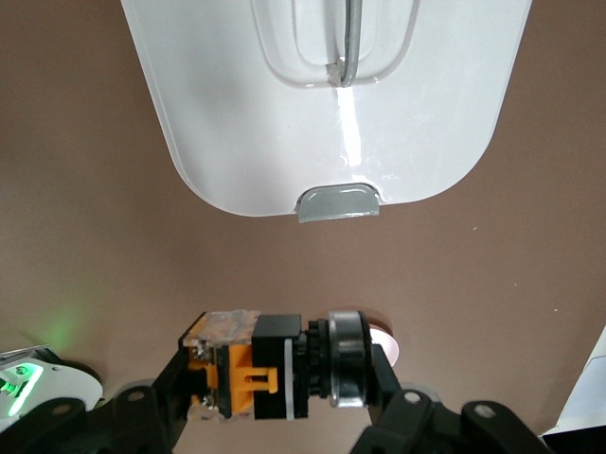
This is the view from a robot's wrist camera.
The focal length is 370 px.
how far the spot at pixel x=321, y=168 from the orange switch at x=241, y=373 Going straight from the spot at pixel x=321, y=168 to the orange switch at x=241, y=373 covers 17.6 centimetres.
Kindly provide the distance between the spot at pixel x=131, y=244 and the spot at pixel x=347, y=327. The spot at pixel x=131, y=244 and the spot at pixel x=347, y=327 are 42.4 centimetres apart.
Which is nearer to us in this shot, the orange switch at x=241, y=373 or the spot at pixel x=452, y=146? Between the orange switch at x=241, y=373 and the spot at pixel x=452, y=146, the one closer to the camera is the orange switch at x=241, y=373.
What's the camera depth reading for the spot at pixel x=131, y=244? Seen from the camera, the spot at pixel x=131, y=244 lies at a depth of 47.9 centimetres.
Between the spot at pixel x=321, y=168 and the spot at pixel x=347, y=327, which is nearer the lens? Of the spot at pixel x=347, y=327 and the spot at pixel x=321, y=168, the lower depth value goes to the spot at pixel x=347, y=327.
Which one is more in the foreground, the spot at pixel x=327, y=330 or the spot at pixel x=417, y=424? In the comparison between the spot at pixel x=327, y=330 and the spot at pixel x=417, y=424, the closer to the camera is the spot at pixel x=417, y=424.
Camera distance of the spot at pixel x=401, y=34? From the viewpoint of this photo, the spot at pixel x=401, y=34 is 21.9 centimetres away.
